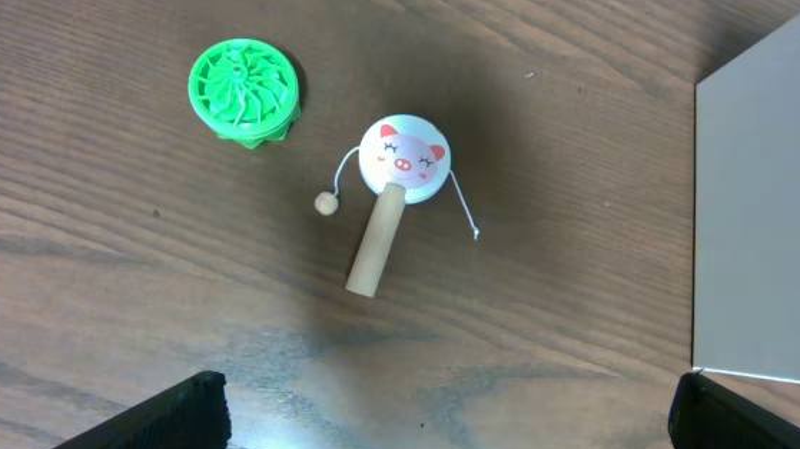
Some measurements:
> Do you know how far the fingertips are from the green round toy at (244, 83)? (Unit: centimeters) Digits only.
19.4
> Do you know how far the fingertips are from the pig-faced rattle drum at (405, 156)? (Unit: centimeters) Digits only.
17.4
